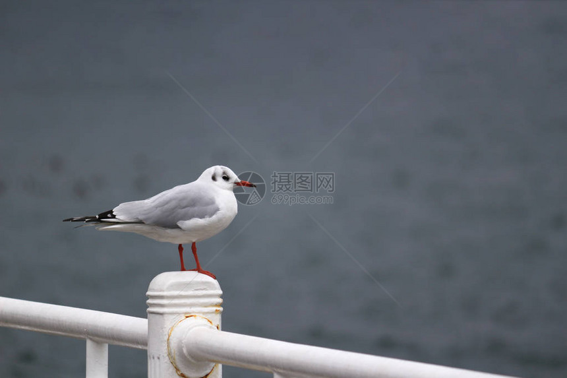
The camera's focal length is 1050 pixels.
(1) Find how much deeper the spot at (47, 316) is than the railing post cap at (182, 282) in this image.
Solution: approximately 0.28 metres
(2) Guess how far the spot at (40, 320) is from the lens.
Solution: approximately 2.08 metres
(3) Depth reading at the seagull at (178, 212)?
Solution: approximately 1.85 metres
(4) Please tell me the depth of the spot at (202, 286) as seen from the camera.
Solution: approximately 1.80 metres
